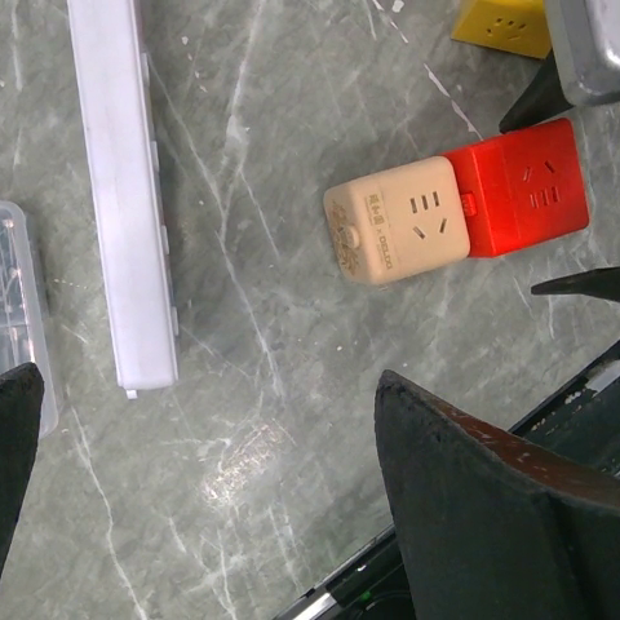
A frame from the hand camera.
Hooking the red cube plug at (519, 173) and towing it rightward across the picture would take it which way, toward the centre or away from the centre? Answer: Away from the centre.
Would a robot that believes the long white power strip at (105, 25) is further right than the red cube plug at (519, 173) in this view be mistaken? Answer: Yes.
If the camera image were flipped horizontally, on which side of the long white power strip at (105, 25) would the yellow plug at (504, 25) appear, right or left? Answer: Left.
